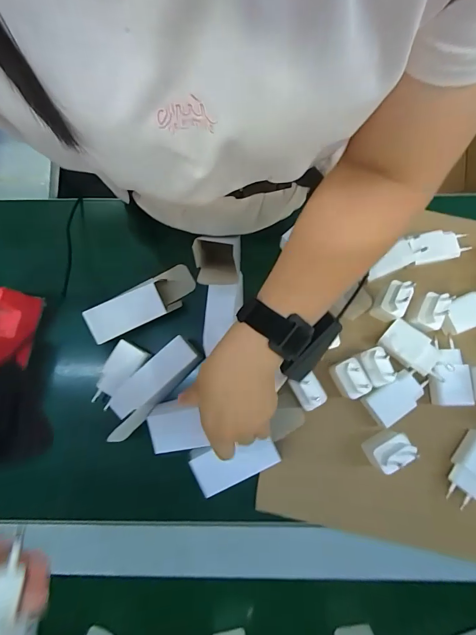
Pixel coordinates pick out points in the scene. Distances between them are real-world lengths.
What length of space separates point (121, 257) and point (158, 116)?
329 mm

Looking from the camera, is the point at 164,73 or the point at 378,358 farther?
the point at 378,358

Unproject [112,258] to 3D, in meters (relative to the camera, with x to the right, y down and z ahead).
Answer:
(-0.178, -0.086, 0.491)

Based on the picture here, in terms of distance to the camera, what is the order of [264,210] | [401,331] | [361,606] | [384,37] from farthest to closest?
[361,606], [401,331], [264,210], [384,37]

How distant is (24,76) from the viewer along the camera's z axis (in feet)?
0.512

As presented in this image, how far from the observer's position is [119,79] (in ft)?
0.542

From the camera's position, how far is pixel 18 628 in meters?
0.178

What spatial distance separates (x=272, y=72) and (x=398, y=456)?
0.345 meters

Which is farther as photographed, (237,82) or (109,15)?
(237,82)

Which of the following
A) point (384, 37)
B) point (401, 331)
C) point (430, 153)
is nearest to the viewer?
point (384, 37)

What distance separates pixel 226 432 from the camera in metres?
0.307

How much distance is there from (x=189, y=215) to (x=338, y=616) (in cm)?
48.9

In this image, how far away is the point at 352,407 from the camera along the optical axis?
1.433ft

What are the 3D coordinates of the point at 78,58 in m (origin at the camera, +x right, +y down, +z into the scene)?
(-0.074, -0.121, 0.154)

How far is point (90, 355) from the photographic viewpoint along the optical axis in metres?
0.461

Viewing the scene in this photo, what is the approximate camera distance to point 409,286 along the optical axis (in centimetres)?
37.5

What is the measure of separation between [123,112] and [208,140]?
4.9 cm

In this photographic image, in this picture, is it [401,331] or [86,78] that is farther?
[401,331]

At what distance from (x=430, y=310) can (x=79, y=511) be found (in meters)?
0.444

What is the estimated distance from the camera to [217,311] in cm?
40.8

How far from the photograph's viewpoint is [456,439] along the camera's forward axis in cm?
41.2

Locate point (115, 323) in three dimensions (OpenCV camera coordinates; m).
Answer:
(-0.151, 0.005, 0.435)

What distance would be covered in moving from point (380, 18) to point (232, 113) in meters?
0.078
